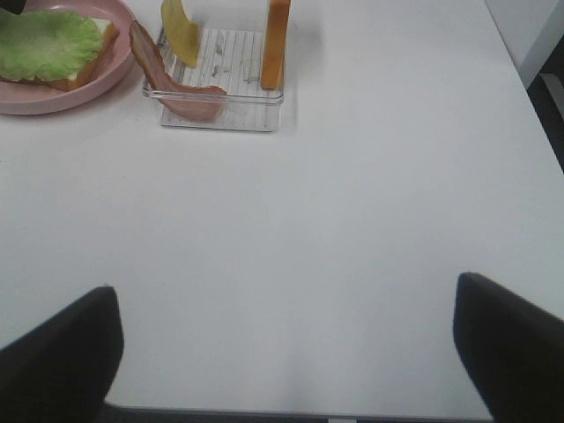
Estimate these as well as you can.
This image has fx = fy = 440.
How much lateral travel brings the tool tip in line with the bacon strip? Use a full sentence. The left/right displacement of the bacon strip relative to the tool tip is 3.0 inches left.
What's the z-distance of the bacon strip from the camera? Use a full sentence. From the viewpoint of this photo, the bacon strip is 17.2 inches away.
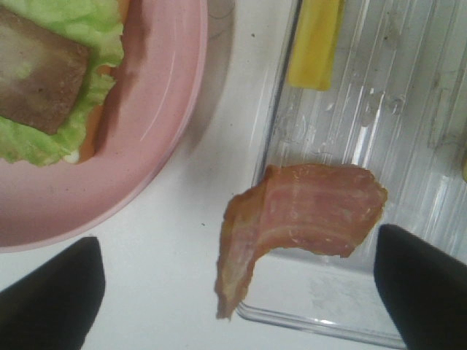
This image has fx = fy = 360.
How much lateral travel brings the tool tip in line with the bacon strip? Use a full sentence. The left/right displacement of the bacon strip relative to the tool tip is 1.7 inches right.
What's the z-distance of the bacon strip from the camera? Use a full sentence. From the viewpoint of this photo, the bacon strip is 7.1 inches away.
